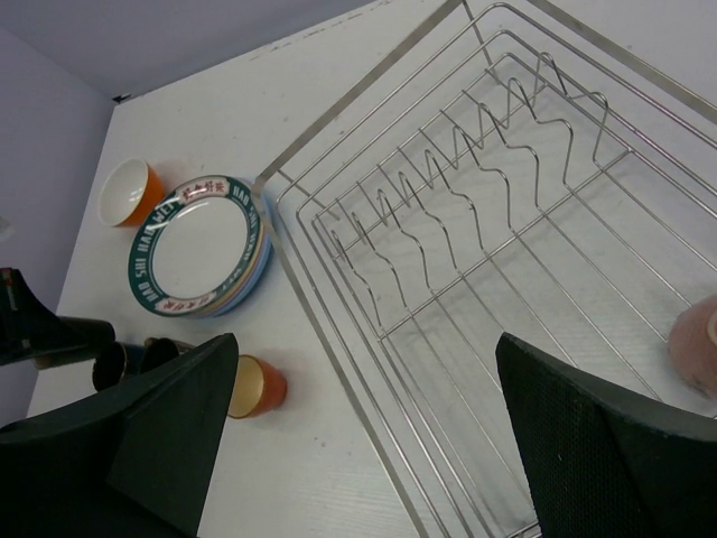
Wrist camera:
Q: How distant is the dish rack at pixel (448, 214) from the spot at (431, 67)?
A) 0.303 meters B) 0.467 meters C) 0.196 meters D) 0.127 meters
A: C
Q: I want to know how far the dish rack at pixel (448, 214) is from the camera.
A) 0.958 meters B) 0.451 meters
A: B
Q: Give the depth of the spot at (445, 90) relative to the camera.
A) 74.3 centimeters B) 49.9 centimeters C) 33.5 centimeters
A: B
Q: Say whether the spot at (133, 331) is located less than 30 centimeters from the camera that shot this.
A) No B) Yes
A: A
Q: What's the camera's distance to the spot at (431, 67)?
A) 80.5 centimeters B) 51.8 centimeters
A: B
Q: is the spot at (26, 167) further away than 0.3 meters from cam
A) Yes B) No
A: A
